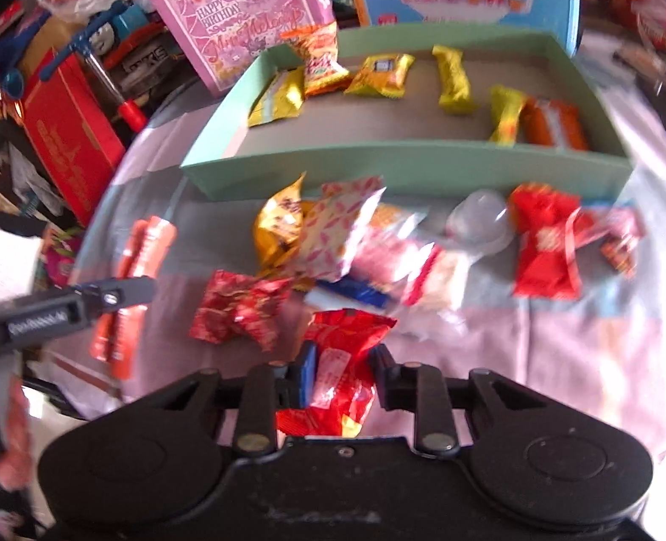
Is pixel (213, 207) more in the foreground than the red packet at (344, 359)? No
Give me the depth of pixel (293, 165). Maybe 234 millimetres.
Out of pixel (600, 160) and pixel (569, 94), which is closer in? Should be pixel (600, 160).
Guess how far pixel (310, 152) is from the lens. Close to 214 millimetres.
what is distance between pixel (310, 152) and the red packet at (344, 359) Estimated: 151 millimetres.
Depth estimate for pixel (106, 447), please. Approximately 44 millimetres.
